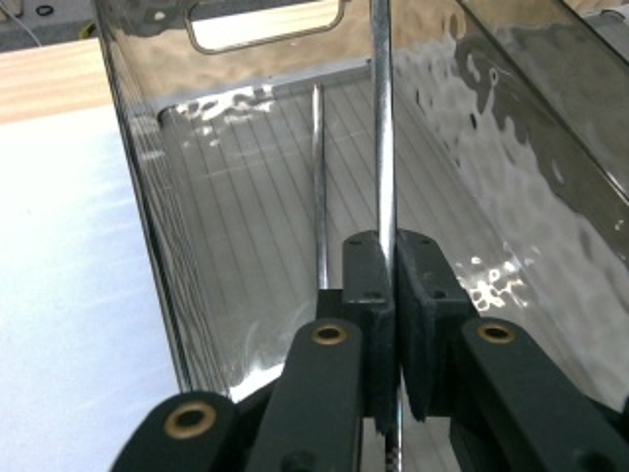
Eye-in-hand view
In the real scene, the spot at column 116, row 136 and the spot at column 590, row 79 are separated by 25 cm, point to point.
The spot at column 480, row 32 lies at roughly 18 cm from the camera.
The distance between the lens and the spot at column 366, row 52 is 27 cm.
